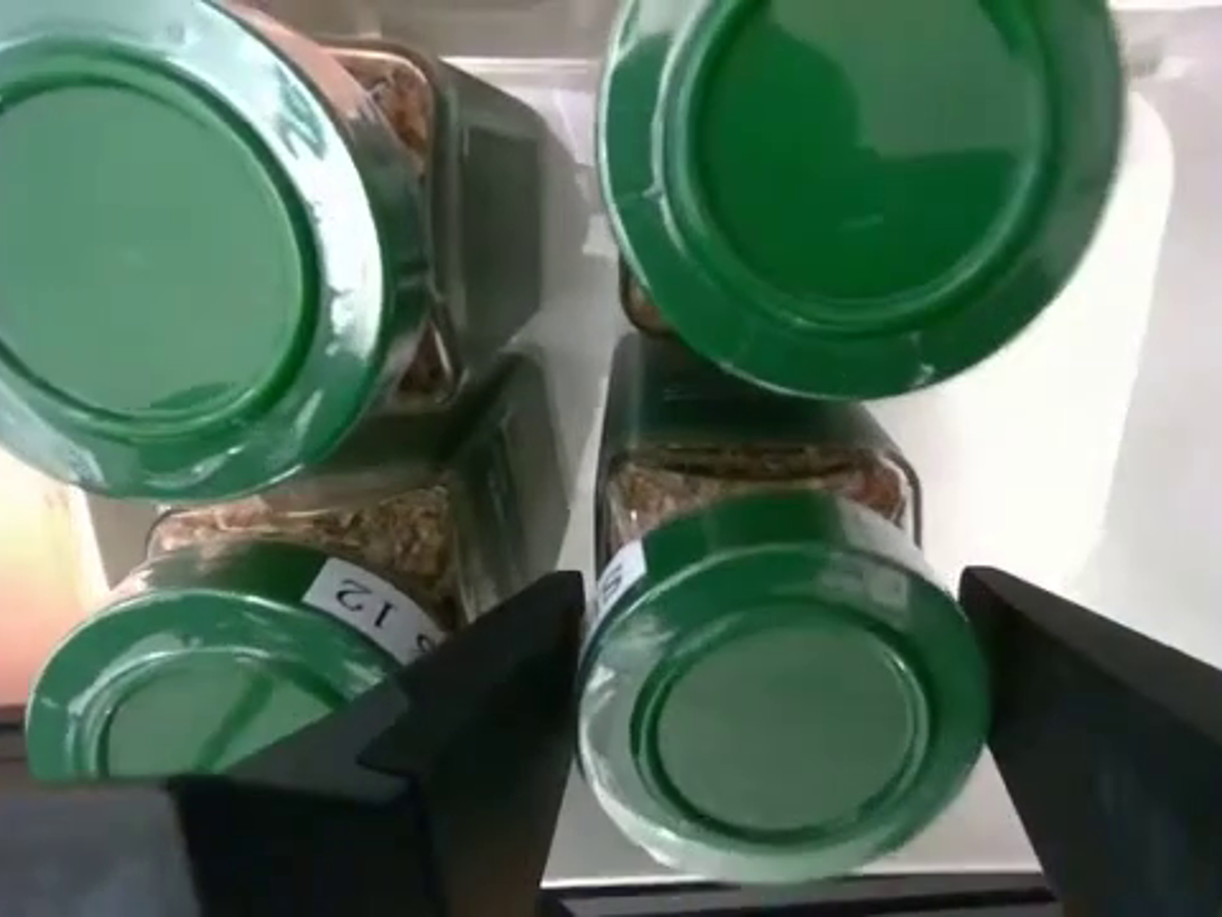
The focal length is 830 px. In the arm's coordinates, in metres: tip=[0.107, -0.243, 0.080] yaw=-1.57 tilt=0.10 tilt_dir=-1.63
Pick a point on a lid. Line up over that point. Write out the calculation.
Lid: pixel (859, 149)
Where the gripper would land: (762, 611)
Offset right in the picture ~ 0.002 m
Offset up in the picture ~ 0.057 m
Picture right, in the arm's axes = (cos(yaw), sin(yaw)) = (cos(-1.57), sin(-1.57)) = (0.001, -1.000)
Picture up, in the arm's axes = (-sin(yaw), cos(yaw)) = (1.000, 0.001)
Move = offset right * picture right + offset up * picture up = 0.002 * (0.001, -1.000) + 0.057 * (1.000, 0.001) = (0.057, -0.002) m
New position = tip + move = (0.107, -0.243) + (0.057, -0.002) = (0.164, -0.245) m
Distance to move = sqrt(0.057**2 + (-0.002)**2) = 0.057 m
Lined up to begin with (within 0.02 m)? 0.057 >= 0.02, so no
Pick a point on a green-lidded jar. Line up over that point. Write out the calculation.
Green-lidded jar: pixel (248, 635)
Where the gripper would land: (762, 611)
Offset right in the picture ~ -0.058 m
Offset up in the picture ~ 0.011 m, after correcting for the viewing angle (in raw pixels, the point is below the landing spot)
Picture right, in the arm's axes = (cos(yaw), sin(yaw)) = (cos(-1.57), sin(-1.57)) = (0.001, -1.000)
Picture up, in the arm's axes = (-sin(yaw), cos(yaw)) = (1.000, 0.001)
Move = offset right * picture right + offset up * picture up = -0.058 * (0.001, -1.000) + 0.011 * (1.000, 0.001) = (0.011, 0.058) m
New position = tip + move = (0.107, -0.243) + (0.011, 0.058) = (0.118, -0.185) m
Distance to move = sqrt(0.011**2 + 0.058**2) = 0.059 m
Lined up to begin with (within 0.02 m)? 0.059 >= 0.02, so no
